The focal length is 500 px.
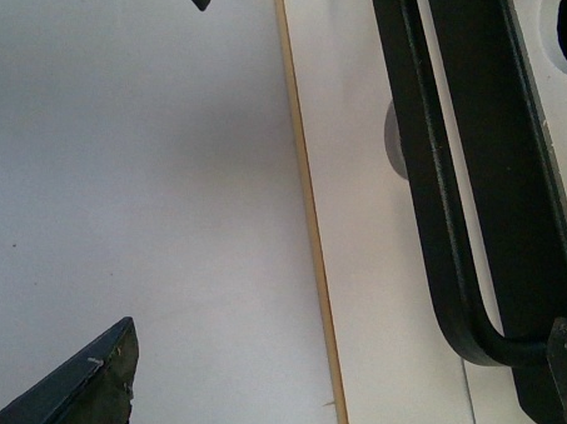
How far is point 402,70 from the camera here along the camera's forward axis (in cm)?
14.5

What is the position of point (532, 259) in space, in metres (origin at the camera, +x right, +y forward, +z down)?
(0.068, 0.134, 0.013)

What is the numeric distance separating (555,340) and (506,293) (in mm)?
39

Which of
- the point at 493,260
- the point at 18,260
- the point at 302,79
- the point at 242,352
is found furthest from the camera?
the point at 302,79

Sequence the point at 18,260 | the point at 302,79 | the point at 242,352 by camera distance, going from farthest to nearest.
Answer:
1. the point at 302,79
2. the point at 242,352
3. the point at 18,260

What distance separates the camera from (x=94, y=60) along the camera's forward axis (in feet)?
0.920

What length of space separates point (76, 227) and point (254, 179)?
0.331 feet

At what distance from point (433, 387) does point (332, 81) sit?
0.158 meters

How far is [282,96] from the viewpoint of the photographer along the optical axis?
12.52 inches

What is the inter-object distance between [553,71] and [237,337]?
196 millimetres

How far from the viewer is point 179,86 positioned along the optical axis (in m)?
0.295

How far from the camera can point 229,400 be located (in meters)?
0.258

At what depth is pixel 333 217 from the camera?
0.269m

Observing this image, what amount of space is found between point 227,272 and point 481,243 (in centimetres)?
16.1

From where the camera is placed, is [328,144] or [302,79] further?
[302,79]

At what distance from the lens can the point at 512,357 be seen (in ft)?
0.414

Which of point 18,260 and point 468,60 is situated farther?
point 18,260

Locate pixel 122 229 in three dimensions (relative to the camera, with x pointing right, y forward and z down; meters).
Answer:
(-0.084, 0.262, 0.009)

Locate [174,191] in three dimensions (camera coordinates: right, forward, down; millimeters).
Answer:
(-60, 277, -11)

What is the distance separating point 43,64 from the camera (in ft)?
0.886

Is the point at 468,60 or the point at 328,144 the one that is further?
the point at 328,144

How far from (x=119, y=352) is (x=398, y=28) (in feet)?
0.382

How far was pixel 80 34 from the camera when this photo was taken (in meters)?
0.282
